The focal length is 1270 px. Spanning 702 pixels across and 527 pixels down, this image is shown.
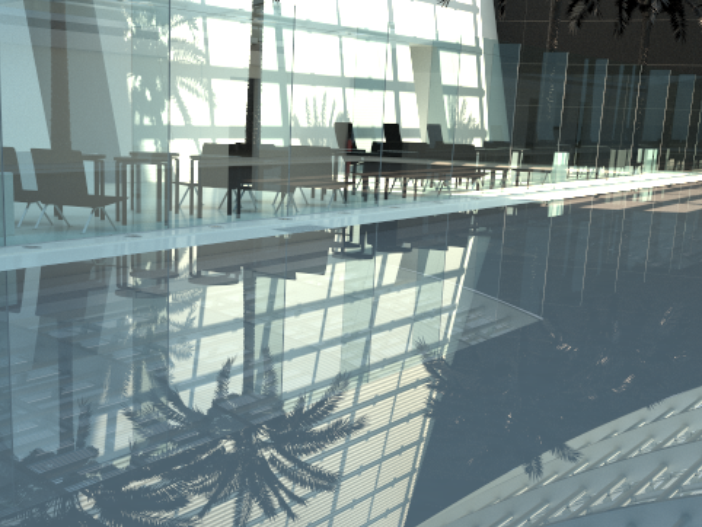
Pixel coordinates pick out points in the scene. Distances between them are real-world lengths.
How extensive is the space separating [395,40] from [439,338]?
40.2ft

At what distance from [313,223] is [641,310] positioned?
7.45 m

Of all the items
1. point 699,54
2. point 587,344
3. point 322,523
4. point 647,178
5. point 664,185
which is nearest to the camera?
point 322,523

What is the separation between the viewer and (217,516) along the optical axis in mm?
4470

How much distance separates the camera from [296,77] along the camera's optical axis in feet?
57.8

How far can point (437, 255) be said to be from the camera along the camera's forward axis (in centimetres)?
1384

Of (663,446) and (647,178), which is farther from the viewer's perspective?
(647,178)

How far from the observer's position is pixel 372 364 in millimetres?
7519

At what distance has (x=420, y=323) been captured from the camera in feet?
30.0

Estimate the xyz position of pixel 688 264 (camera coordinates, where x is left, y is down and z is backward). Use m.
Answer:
(-3.52, 0.05, -13.91)

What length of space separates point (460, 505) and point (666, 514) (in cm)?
77

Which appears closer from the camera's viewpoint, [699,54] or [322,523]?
[322,523]

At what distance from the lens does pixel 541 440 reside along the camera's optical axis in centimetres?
584

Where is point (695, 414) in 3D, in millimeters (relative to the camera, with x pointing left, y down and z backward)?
(-1743, 765, -6553)

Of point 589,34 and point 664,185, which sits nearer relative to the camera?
point 664,185

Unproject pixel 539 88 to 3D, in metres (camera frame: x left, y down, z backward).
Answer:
(-3.61, -3.26, -26.26)

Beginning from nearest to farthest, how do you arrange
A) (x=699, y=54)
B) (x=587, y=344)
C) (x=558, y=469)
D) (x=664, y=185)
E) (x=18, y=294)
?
(x=558, y=469) → (x=587, y=344) → (x=18, y=294) → (x=664, y=185) → (x=699, y=54)

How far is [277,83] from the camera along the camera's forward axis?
1717cm

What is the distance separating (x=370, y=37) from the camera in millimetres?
19464

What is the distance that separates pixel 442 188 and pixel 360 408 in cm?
1625

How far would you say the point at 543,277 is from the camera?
40.1ft

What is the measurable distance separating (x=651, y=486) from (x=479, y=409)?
1.42 metres

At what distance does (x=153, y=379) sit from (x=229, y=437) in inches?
51.8
